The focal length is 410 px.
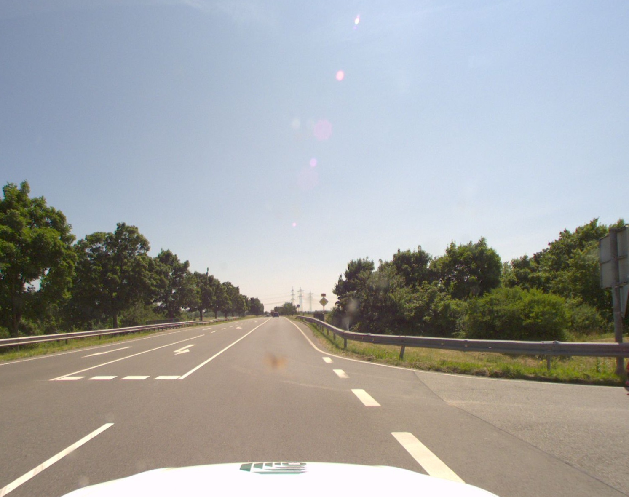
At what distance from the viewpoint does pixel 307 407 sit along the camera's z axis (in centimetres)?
626

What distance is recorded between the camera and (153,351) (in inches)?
635

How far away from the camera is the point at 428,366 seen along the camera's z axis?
11.2 m

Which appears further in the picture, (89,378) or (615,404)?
(89,378)

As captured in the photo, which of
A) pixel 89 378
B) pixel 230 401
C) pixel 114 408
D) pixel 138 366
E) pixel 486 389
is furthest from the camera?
pixel 138 366

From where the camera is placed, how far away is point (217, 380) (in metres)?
8.83

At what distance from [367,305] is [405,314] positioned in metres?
5.20

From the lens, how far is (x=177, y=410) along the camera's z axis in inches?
239

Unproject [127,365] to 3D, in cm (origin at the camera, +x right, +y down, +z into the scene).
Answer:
(-564, 346, 1137)

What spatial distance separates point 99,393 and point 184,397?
70.8 inches

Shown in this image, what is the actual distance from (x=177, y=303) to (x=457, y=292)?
3144 cm

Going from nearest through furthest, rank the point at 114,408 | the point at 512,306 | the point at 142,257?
the point at 114,408
the point at 512,306
the point at 142,257

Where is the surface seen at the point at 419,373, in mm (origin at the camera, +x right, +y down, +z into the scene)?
(2632, 3172, 10436)

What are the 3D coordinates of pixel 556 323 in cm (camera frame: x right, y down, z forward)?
(1539, 495, 2794)

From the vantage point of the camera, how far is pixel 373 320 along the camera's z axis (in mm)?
37250

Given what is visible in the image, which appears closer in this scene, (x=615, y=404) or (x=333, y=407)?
(x=333, y=407)

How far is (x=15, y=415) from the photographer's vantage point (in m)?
5.53

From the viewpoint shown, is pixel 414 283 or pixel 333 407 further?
pixel 414 283

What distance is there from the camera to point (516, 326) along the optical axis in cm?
2826

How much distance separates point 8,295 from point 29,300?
382 cm

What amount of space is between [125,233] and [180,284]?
17838 millimetres

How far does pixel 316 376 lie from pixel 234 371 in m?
2.41

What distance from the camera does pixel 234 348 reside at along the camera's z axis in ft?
57.3
